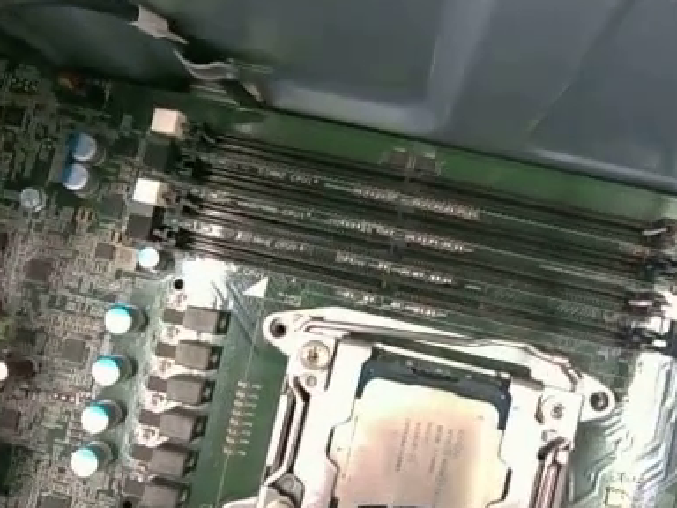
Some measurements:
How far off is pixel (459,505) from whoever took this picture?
7.5 in.
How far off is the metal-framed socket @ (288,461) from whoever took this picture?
7.8 in.
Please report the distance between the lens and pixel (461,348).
7.9 in.
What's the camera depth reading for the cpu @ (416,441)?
7.6 in.
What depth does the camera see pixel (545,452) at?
7.6 in.
